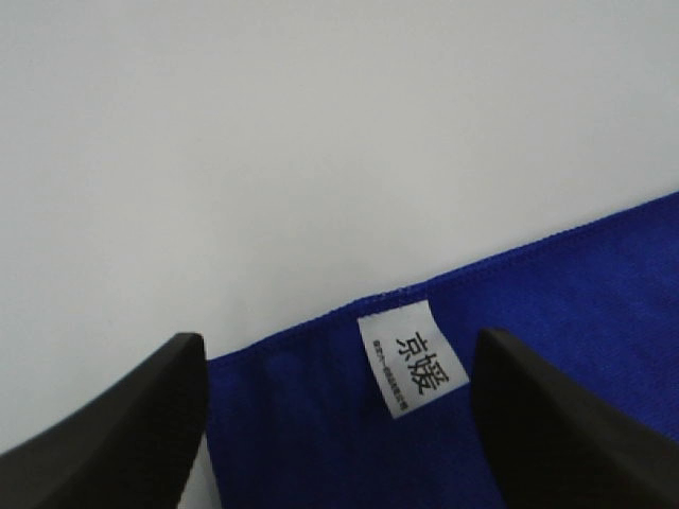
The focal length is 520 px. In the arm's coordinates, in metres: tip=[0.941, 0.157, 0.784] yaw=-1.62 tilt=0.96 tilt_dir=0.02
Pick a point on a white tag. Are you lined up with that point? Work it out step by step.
White tag: pixel (406, 357)
Going straight down, the gripper lands at: (349, 426)
Gap right in the picture ≈ 0.019 m
Gap up in the picture ≈ 0.022 m
Picture right, in the arm's axes = (cos(yaw), sin(yaw)) = (cos(-1.62), sin(-1.62)) = (-0.049, -0.999)
Picture up, in the arm's axes = (-sin(yaw), cos(yaw)) = (0.999, -0.049)
Move = gap right × picture right + gap up × picture up = 0.019 × (-0.049, -0.999) + 0.022 × (0.999, -0.049) = (0.021, -0.020) m
Goal = tip + move = (0.941, 0.157) + (0.021, -0.020) = (0.962, 0.137) m
Length of the move = √(0.021² + (-0.020)²) = 0.029 m
Lined up (within 0.02 m)? 0.029 ≥ 0.02, so no
